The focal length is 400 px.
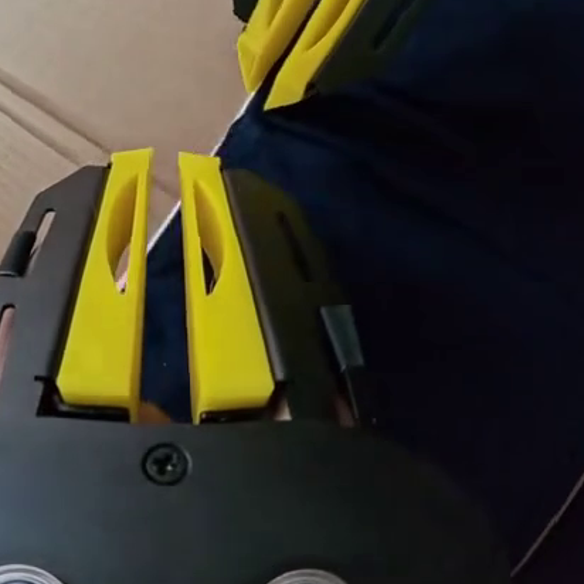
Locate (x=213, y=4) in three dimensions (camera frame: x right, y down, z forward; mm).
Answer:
(-79, -354, 408)

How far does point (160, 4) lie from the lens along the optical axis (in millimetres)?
403

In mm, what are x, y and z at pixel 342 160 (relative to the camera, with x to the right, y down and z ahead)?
(53, -124, 387)

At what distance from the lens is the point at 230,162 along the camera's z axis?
385 millimetres

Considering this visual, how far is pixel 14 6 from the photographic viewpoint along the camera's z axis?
1.268ft

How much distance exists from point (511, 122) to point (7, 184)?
609 mm

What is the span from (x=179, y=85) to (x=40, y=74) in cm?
20.5

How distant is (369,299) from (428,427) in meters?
0.153

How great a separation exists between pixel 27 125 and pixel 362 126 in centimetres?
41.1

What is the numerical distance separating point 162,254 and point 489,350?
1.160 feet

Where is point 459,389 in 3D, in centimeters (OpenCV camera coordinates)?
(17.6, 10.7, 42.0)

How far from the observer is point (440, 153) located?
399 mm

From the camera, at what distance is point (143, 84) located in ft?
1.333

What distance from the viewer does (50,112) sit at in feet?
1.311

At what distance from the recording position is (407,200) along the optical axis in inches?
15.66

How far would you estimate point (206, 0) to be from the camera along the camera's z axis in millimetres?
407

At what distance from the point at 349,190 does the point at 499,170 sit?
0.174m

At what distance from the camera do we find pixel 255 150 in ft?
1.255
